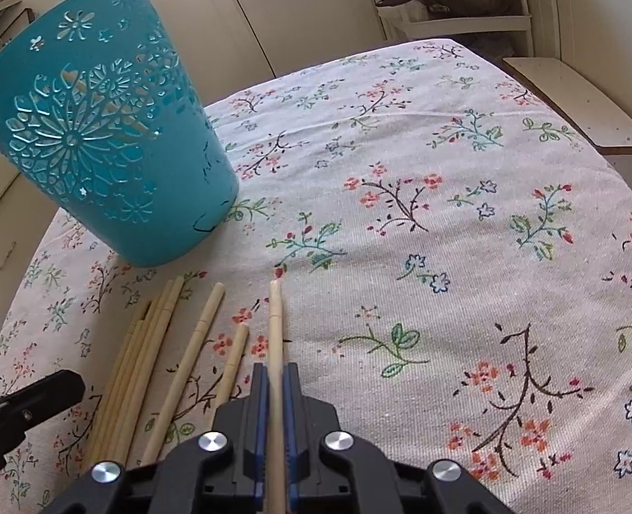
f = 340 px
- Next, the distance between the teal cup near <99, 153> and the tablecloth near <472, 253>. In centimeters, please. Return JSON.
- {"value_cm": 17.6}
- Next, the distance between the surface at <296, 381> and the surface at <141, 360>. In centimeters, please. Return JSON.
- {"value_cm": 9.4}
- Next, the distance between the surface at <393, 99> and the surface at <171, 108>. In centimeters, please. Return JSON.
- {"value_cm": 16.5}
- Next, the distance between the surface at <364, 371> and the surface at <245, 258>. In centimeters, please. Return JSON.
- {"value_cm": 9.1}
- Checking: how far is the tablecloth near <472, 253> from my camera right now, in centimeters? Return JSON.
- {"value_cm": 13.7}
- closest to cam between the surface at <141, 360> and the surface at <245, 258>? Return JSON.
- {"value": "surface at <141, 360>"}
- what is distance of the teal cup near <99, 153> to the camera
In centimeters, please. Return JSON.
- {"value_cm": 13.5}
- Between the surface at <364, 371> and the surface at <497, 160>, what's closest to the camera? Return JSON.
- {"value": "surface at <364, 371>"}
